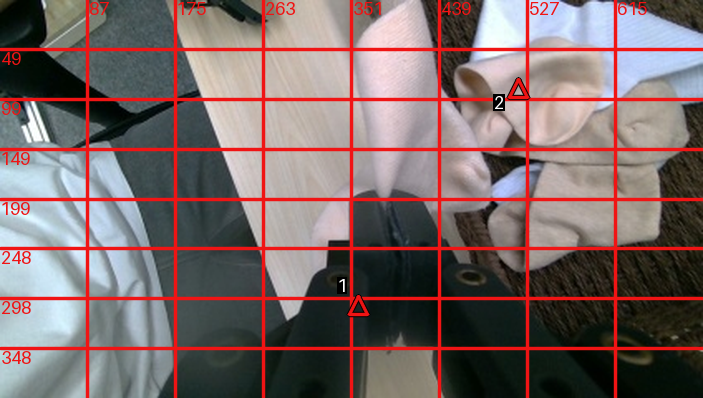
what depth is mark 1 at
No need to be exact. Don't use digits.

Six centimetres

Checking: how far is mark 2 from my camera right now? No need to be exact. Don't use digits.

Twenty-five centimetres

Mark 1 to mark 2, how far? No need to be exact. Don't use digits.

Twenty-four centimetres

